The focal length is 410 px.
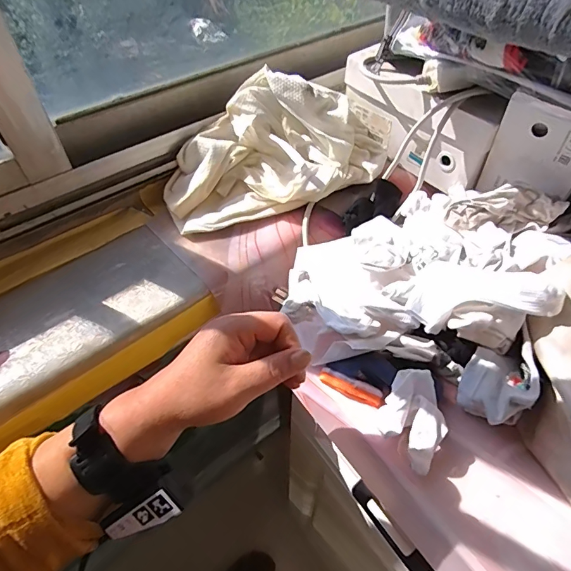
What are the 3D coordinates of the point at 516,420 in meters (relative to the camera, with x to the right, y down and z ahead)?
(0.227, 0.133, 0.407)

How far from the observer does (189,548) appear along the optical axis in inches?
47.49

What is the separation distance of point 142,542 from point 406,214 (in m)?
1.206

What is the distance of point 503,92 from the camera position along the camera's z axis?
1.576 feet

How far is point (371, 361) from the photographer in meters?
0.441

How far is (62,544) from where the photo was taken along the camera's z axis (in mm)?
300

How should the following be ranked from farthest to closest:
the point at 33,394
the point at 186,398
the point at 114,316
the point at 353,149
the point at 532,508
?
the point at 353,149 > the point at 114,316 > the point at 33,394 > the point at 532,508 > the point at 186,398

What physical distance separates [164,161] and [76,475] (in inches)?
15.88

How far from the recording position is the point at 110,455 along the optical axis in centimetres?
29.3

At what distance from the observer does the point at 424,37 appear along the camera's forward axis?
1.719ft

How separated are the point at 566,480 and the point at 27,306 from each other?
1.912ft

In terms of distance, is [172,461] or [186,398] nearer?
[186,398]

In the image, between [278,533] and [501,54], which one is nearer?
[501,54]

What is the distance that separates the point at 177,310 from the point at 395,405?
0.262 meters

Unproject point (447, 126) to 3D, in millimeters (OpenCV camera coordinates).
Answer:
(211, -207, 539)

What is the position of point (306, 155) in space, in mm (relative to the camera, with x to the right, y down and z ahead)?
(31, -191, 609)

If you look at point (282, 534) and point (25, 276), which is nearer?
point (25, 276)

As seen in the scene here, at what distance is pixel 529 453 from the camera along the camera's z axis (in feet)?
1.300

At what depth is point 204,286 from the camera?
0.495 meters

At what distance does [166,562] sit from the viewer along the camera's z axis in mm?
1184

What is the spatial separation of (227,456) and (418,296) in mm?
1023

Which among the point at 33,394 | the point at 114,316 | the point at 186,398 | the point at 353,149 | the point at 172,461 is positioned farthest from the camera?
the point at 172,461

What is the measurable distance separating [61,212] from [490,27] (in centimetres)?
49.5
